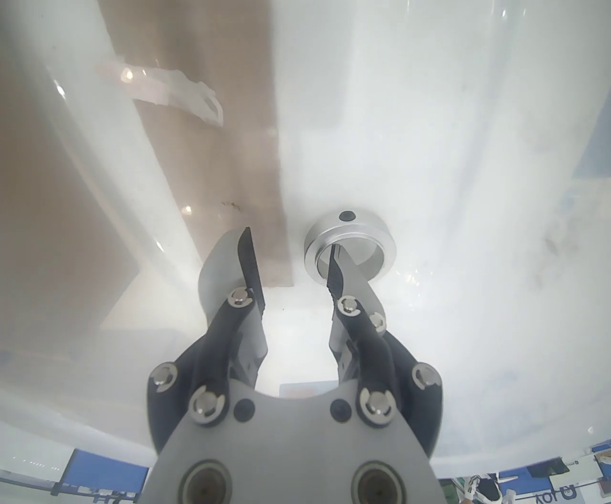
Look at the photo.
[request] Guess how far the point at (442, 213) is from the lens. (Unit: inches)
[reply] Roughly 4.7 inches
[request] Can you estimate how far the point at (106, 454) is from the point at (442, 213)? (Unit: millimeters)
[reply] Roughly 209 millimeters
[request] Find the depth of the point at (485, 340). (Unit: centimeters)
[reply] Roughly 20.1 centimeters
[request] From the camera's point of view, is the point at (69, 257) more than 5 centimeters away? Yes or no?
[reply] Yes
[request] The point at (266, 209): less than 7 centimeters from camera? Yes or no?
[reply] No
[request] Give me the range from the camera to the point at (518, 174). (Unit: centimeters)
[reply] Roughly 10.0 centimeters
